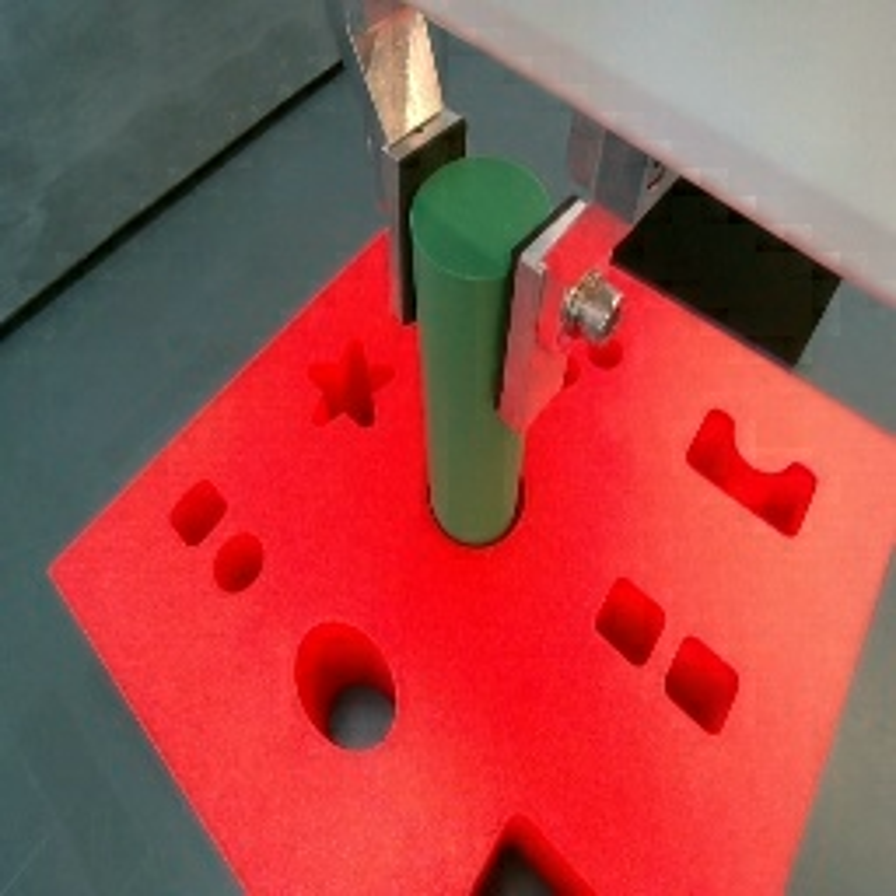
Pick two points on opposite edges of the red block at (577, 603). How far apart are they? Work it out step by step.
Real span ~ 26.3 cm
Endpoints: (87, 532), (860, 644)
Span in pixels = sqrt((860 - 87)**2 + (644 - 532)**2) = 781 px
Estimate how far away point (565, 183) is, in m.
0.36
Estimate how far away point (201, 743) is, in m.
0.17
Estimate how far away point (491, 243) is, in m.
0.12
